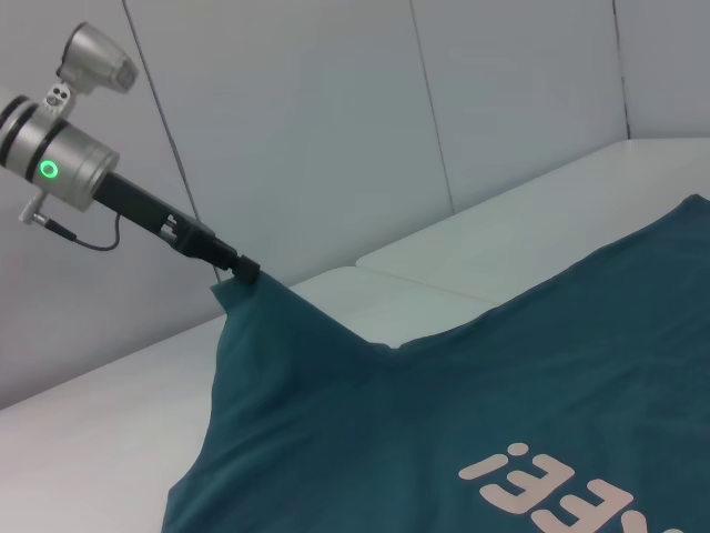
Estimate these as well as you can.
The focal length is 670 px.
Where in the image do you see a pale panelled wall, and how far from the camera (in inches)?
(334, 123), 37.4 inches
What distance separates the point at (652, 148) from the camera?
43.9 inches
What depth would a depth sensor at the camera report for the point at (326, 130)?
37.2 inches
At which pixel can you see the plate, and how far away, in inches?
no plate in view
